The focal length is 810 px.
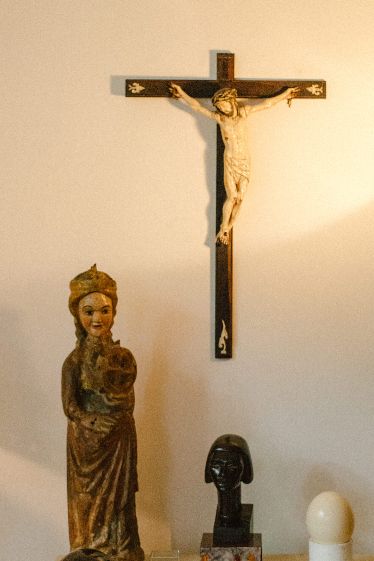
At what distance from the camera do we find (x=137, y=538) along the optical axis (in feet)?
6.69

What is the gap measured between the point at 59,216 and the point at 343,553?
1.18 meters

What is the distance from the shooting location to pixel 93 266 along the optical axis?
6.72 ft

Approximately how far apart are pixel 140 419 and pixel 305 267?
0.64m

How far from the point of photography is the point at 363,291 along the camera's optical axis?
2262 millimetres

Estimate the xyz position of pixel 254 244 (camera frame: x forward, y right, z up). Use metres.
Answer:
(2.28, 0.19, 0.10)

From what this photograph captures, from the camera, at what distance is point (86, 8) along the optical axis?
2304 mm

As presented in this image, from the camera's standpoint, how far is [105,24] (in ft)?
7.55

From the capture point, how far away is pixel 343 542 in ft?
6.43

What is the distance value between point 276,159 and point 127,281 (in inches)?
21.0

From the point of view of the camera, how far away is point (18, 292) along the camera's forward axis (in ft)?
7.54

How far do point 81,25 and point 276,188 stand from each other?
70cm

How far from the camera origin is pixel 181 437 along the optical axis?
228 centimetres

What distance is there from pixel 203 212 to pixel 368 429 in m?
0.76

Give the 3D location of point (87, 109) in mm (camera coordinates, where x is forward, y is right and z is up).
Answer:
(2297, -277, 472)

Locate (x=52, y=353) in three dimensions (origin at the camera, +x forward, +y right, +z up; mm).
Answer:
(2291, -379, -206)

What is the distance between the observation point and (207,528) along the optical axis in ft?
7.44

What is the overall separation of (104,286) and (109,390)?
0.26 meters
